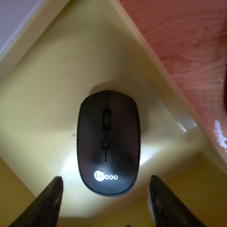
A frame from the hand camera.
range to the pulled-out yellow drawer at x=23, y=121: 15 centimetres
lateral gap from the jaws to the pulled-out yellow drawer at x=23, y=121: left 10 centimetres
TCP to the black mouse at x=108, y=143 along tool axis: 2 centimetres
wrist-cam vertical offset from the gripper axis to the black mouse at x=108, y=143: up 2 centimetres
